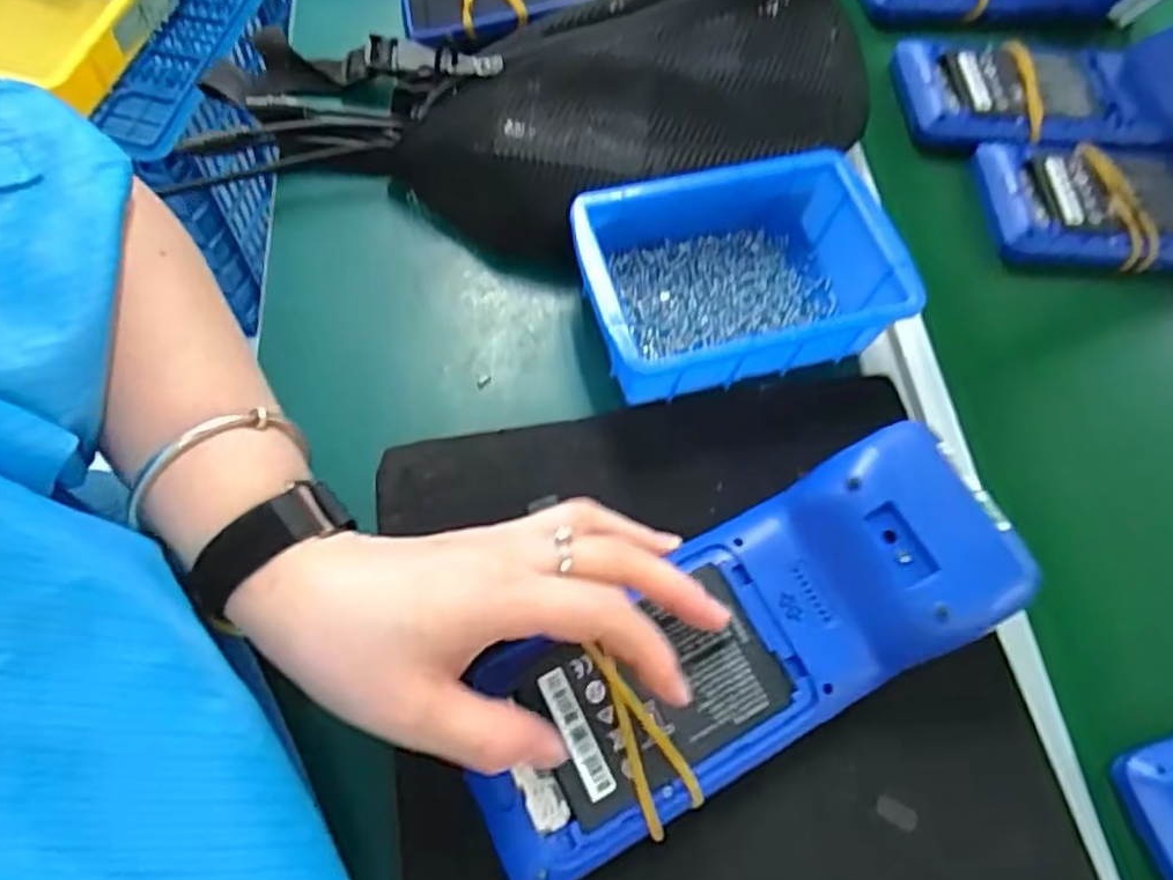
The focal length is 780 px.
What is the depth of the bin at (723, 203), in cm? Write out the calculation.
Endpoints: (589, 305), (899, 236)
Real span: about 15.3 cm
Apparent span = sqrt((899 - 589)^2 + (305 - 236)^2) = 318 px
Depth = focal length * real span / apparent span = 780 * 15.3 / 318 = 37.5 cm
